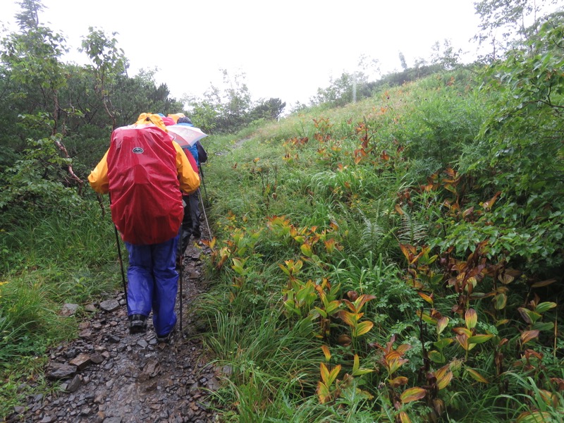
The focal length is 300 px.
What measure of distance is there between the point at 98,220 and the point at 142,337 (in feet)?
8.63

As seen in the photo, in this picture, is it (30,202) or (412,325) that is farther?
(30,202)

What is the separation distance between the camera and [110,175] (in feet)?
8.50

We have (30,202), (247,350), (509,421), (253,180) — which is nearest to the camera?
(509,421)

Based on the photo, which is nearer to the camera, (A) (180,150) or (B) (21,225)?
(A) (180,150)

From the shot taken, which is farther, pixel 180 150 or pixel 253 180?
pixel 253 180

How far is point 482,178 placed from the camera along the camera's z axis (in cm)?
316

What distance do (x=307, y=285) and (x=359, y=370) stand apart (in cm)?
82

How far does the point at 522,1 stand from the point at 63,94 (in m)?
14.8

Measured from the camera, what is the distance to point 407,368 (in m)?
2.14

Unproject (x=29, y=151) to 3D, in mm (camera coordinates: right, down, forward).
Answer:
(-3691, -880, 4449)

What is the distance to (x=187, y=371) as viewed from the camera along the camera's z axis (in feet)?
9.10

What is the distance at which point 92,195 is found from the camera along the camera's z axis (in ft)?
18.3

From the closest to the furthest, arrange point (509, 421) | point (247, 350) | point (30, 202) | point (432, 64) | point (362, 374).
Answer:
point (509, 421) < point (362, 374) < point (247, 350) < point (30, 202) < point (432, 64)

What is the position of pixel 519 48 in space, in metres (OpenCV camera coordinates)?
(1.83, -1.25, 2.35)

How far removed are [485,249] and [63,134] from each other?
601cm

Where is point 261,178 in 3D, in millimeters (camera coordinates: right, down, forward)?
(-405, -639, 5938)

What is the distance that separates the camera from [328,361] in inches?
93.3

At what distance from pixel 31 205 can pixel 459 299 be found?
19.1 ft

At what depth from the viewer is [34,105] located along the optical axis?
545 centimetres

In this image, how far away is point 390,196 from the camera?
12.9 ft

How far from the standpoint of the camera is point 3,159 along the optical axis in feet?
15.2

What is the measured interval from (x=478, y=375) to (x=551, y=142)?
1.74 m
